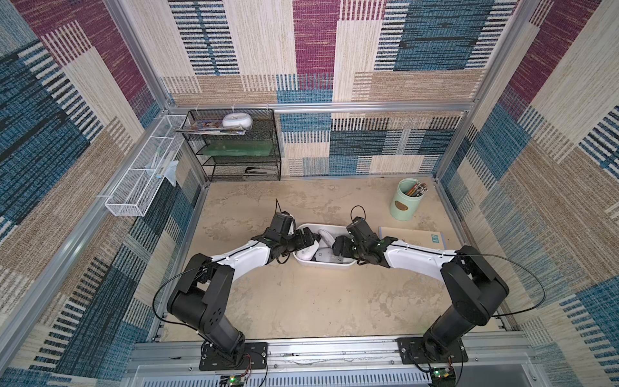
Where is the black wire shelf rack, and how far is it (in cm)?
(222, 161), 117.1 cm
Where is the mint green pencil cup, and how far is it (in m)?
(403, 206), 0.994 m
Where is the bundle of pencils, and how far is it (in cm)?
(418, 189), 94.0 cm
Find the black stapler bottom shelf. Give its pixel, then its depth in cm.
(258, 170), 111.2 cm
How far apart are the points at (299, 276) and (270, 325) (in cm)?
19.0
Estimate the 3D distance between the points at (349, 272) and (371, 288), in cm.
9.3
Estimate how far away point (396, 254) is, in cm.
61.8
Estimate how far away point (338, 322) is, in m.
0.811
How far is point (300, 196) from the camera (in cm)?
115.1
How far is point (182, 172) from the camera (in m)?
1.086
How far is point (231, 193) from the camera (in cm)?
117.3
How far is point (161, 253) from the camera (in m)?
0.913
